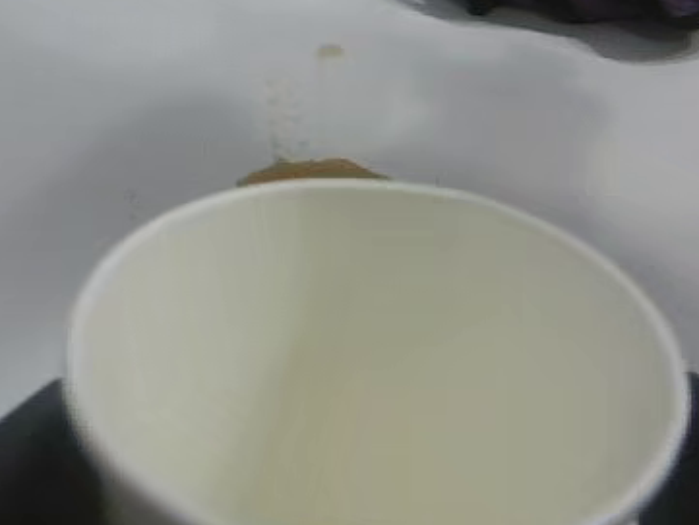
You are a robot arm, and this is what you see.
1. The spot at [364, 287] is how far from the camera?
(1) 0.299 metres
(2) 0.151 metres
2
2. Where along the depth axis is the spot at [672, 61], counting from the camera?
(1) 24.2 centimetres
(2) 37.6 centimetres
2
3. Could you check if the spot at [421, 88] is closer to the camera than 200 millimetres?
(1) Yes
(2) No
2
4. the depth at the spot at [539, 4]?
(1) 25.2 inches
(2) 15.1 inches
2
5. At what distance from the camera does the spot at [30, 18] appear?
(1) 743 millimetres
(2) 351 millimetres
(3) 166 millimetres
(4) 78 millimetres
2
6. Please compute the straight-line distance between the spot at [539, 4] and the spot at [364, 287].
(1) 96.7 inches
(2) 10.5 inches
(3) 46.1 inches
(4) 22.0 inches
2
